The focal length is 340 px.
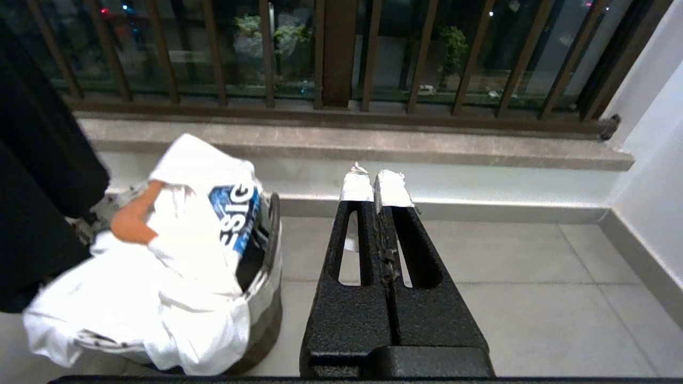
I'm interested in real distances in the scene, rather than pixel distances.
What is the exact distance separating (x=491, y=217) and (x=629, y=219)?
14.54 inches

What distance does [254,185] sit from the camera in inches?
24.86

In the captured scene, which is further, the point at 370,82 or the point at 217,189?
the point at 370,82

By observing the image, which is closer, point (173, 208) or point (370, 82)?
point (173, 208)

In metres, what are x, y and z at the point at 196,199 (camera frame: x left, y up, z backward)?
(0.263, -0.012, -0.614)

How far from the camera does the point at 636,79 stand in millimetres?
854

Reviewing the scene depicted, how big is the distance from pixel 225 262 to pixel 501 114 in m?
0.777

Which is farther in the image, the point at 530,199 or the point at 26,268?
the point at 530,199

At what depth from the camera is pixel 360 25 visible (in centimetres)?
81.3

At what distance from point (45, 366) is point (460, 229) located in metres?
1.038

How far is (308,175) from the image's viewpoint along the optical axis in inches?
38.13

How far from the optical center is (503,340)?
786mm

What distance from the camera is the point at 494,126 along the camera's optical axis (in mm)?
917

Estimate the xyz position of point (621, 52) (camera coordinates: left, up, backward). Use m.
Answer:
(-0.661, 0.335, -0.821)

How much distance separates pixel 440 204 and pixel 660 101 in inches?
22.15

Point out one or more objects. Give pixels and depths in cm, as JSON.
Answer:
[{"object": "small round laundry basket", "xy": [267, 298], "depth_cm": 55.2}]

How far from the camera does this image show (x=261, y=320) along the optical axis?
598 millimetres

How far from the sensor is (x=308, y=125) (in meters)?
0.927
